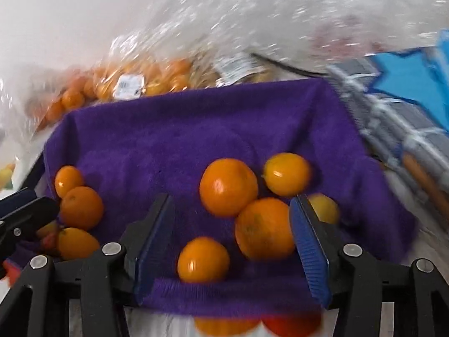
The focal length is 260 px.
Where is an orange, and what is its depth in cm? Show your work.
Position in the image: (228, 186)
Edges: (204, 205), (249, 168)
Apparent size = sqrt((249 - 204)^2 + (205 - 168)^2) = 58 px
True size ≈ 4.0 cm
Depth = focal length * true size / apparent size = 260 * 4.0 / 58 = 17.9 cm
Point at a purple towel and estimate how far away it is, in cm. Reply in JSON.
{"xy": [137, 150], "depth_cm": 26.6}
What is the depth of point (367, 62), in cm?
24.1
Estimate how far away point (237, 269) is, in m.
0.154
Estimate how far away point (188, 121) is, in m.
0.283
